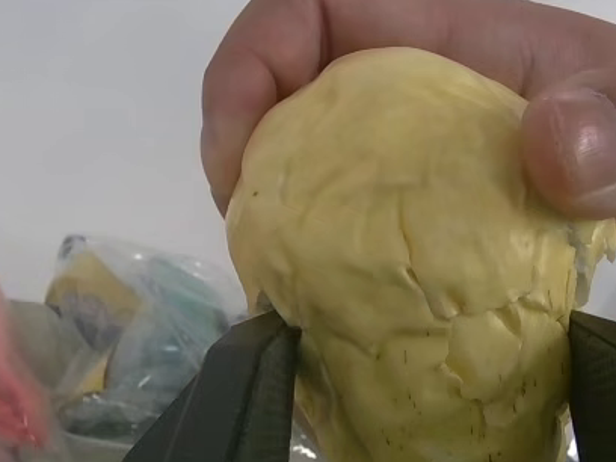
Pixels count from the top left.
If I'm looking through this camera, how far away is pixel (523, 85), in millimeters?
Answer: The depth of pixel (523, 85) is 131 mm.
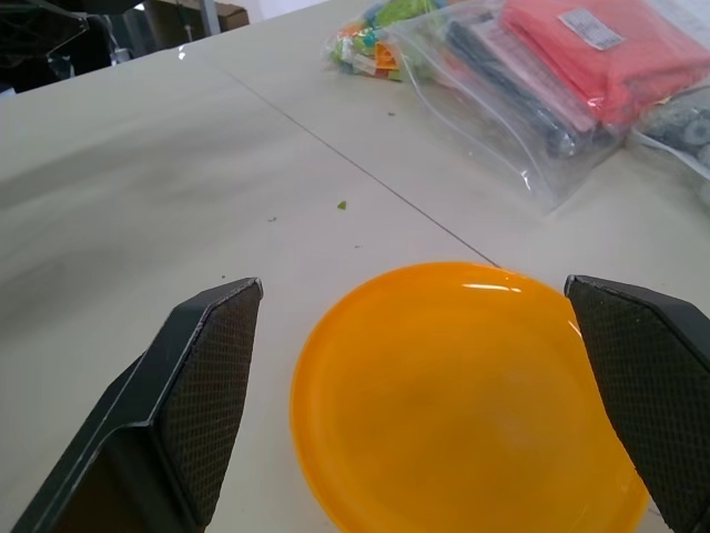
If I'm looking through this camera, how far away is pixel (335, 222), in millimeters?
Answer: The depth of pixel (335, 222) is 377 mm.
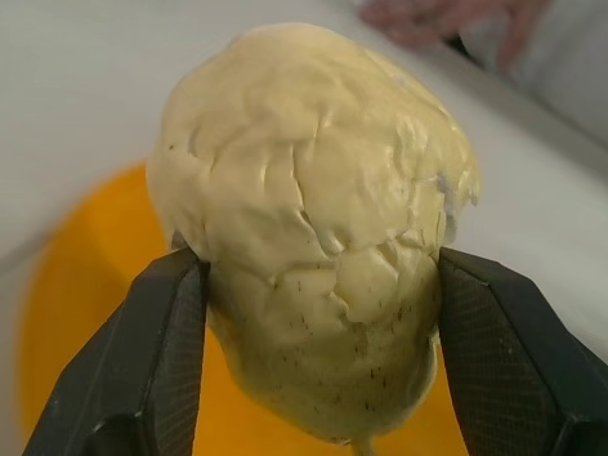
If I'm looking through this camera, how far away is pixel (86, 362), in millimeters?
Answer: The depth of pixel (86, 362) is 65 mm.
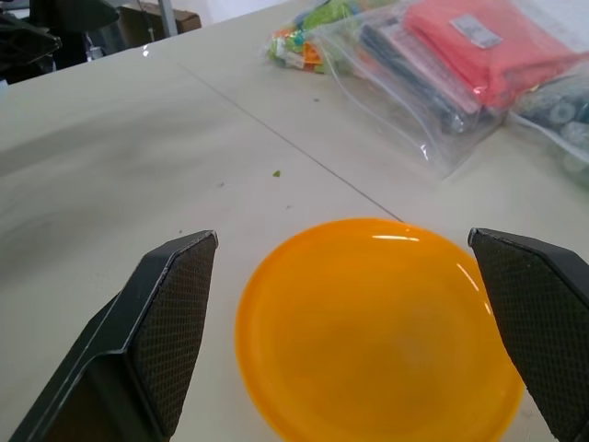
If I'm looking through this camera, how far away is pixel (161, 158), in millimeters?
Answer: The depth of pixel (161, 158) is 422 mm.
